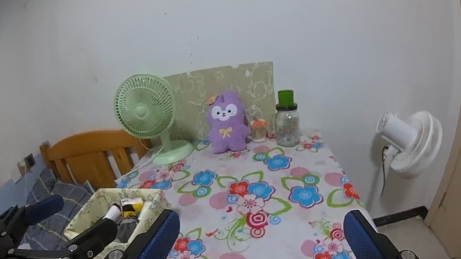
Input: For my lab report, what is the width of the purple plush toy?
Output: 4.9 inches.
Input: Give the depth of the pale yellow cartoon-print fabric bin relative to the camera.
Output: 15.2 inches.
